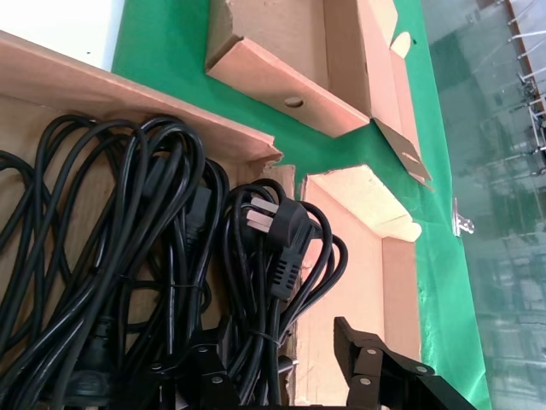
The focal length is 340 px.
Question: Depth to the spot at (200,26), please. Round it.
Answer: Relative to the camera, the spot at (200,26) sits at a depth of 12 inches.

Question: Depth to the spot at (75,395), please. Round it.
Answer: Relative to the camera, the spot at (75,395) sits at a depth of 6 inches.

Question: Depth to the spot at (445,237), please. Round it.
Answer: Relative to the camera, the spot at (445,237) sits at a depth of 20 inches.

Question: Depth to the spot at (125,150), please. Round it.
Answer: Relative to the camera, the spot at (125,150) sits at a depth of 8 inches.

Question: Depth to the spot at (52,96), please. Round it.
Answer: Relative to the camera, the spot at (52,96) sits at a depth of 7 inches.

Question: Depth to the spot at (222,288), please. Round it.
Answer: Relative to the camera, the spot at (222,288) sits at a depth of 10 inches.

